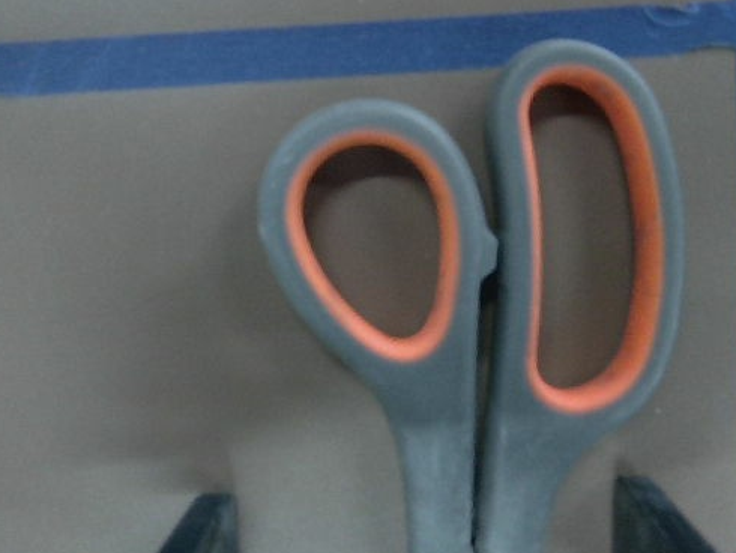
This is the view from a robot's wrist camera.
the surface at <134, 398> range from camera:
0.139 metres
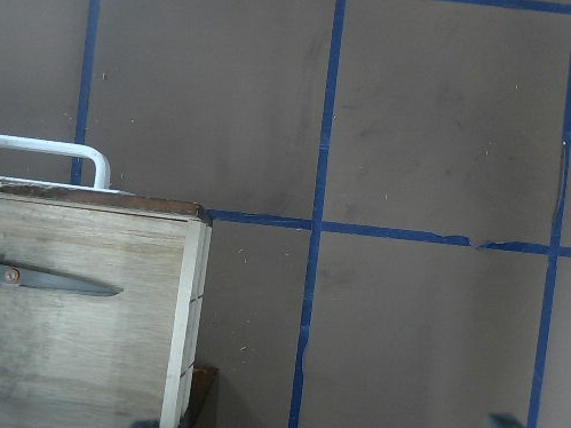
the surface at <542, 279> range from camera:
0.531 metres
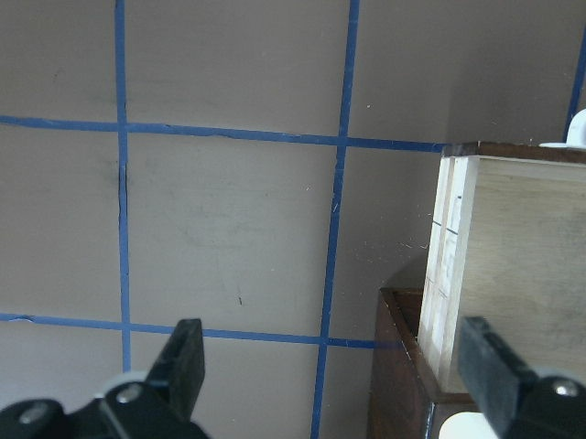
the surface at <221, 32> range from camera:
0.443 metres
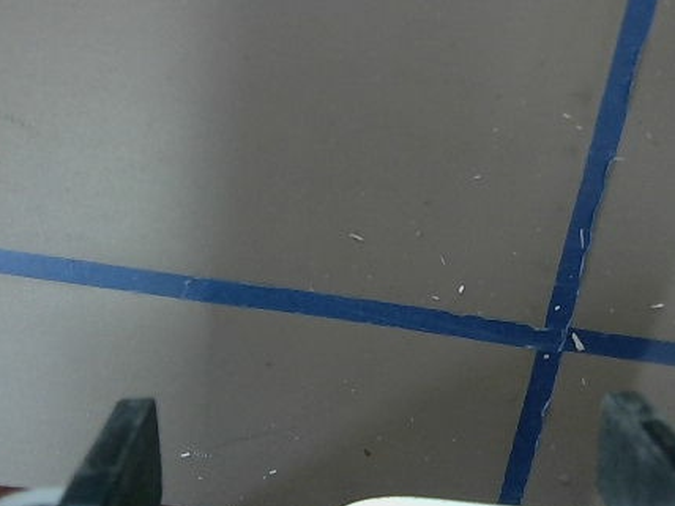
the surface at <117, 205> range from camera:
0.270 metres
